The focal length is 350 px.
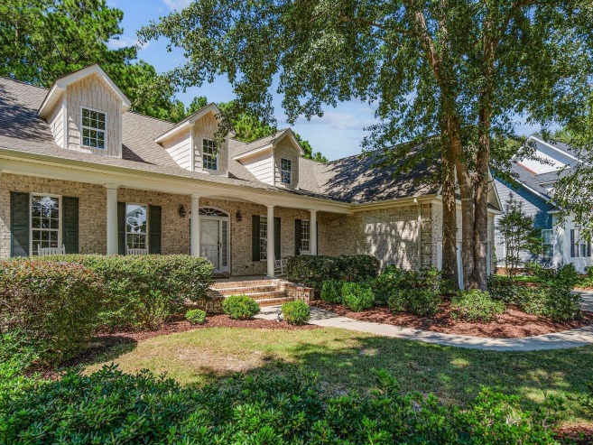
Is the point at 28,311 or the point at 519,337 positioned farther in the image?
the point at 519,337

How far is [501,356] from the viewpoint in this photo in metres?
5.63

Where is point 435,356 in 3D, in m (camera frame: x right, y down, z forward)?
(2.32, 2.23, 5.65)

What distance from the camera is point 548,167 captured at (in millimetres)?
23518

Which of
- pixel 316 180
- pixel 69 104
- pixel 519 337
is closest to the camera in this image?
pixel 519 337

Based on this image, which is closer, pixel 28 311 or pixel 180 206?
pixel 28 311

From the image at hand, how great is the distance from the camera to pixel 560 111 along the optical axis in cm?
937

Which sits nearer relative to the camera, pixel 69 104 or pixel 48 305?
pixel 48 305

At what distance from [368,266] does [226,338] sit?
304 inches

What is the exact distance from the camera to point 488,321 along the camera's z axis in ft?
25.6

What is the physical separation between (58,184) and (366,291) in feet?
29.7

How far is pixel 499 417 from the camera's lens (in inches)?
86.2

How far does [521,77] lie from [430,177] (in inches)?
179

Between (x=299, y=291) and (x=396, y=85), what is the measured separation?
7081 mm

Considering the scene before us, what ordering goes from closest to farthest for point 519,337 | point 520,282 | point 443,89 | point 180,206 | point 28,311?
point 28,311, point 519,337, point 443,89, point 180,206, point 520,282

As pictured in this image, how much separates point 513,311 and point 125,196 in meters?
11.5

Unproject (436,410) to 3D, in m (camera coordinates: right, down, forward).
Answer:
(0.95, 1.27, 2.30)

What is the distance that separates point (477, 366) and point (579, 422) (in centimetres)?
165

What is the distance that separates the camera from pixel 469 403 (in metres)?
2.36

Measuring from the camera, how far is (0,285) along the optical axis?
495cm

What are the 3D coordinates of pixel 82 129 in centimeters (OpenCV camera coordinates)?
(-616, -269, 1037)

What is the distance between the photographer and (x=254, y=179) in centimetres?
1489

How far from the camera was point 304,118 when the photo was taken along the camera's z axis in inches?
411
